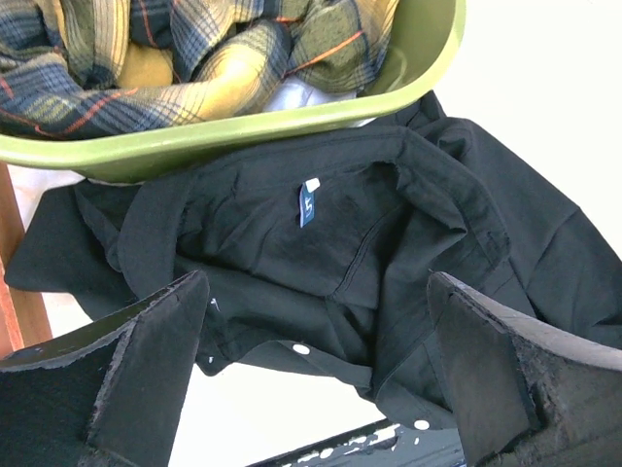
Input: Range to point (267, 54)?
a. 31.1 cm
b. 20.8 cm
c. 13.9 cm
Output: b.
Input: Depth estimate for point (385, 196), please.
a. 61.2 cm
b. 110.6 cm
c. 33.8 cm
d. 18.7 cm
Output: c.
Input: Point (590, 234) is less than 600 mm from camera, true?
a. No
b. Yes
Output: b.
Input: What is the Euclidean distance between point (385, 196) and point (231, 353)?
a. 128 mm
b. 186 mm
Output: b.
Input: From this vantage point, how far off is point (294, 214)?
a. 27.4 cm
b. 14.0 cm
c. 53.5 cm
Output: a.
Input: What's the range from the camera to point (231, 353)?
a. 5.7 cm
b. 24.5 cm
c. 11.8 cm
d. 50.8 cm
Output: b.
